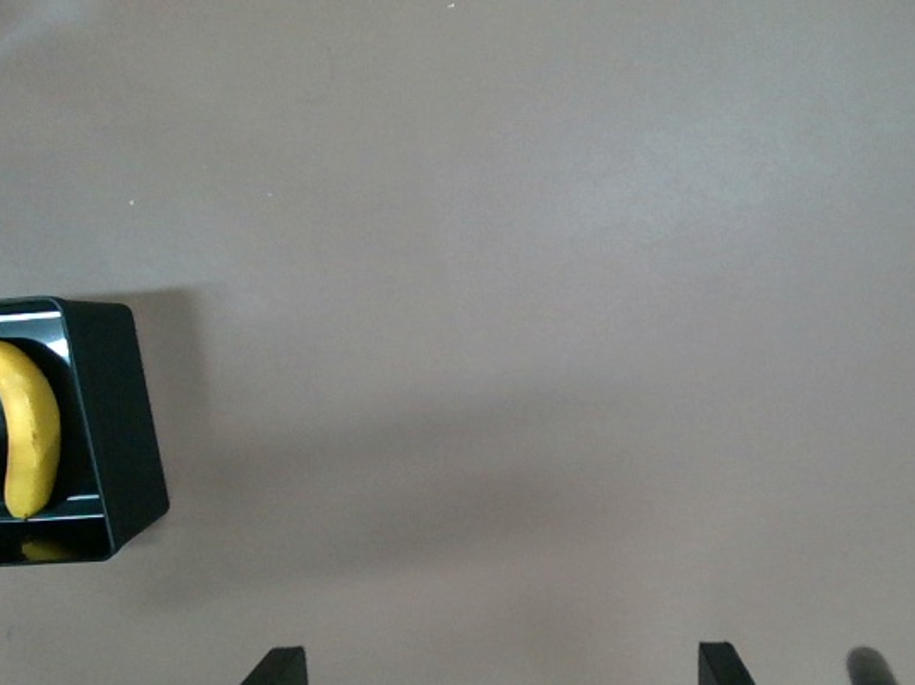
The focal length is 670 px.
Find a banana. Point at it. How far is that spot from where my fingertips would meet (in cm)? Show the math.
Where the fingertips would meet: at (503, 655), depth ≈ 16.4 cm
Banana: at (31, 410), depth ≈ 63.7 cm
Ahead = object depth − fingertip depth = 63.7 − 16.4 = 47.3 cm
Right of the fingertips ≈ -49.0 cm
Down from the fingertips ≈ -6.3 cm
Total distance = √(ahead² + right² + down²) = √(47.3² + (-49.0)² + (-6.3)²) = 68.4 cm
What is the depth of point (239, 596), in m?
0.721
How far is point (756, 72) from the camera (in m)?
0.587
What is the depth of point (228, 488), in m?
0.696
